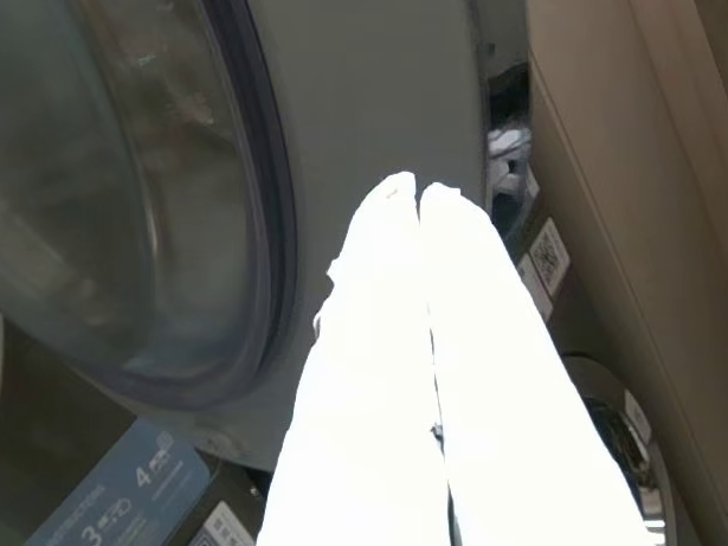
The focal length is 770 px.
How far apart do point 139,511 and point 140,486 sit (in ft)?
0.065

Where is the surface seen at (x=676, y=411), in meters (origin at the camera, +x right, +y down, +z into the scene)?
(0.560, 0.247, 1.402)

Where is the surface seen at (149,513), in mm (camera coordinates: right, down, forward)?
(-179, 200, 646)

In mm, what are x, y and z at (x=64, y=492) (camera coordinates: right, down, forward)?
(-230, 167, 590)

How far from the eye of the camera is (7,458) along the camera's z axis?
1.844ft

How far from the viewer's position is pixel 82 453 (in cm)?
60.9

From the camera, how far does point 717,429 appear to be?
4.841 feet

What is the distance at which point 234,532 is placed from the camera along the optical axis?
0.715 metres

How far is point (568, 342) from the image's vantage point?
47.15 inches

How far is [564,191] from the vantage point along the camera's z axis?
1277 mm

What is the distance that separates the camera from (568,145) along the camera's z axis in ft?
4.028

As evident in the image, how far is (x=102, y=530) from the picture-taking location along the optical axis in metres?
0.610

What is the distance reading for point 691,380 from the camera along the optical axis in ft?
4.744
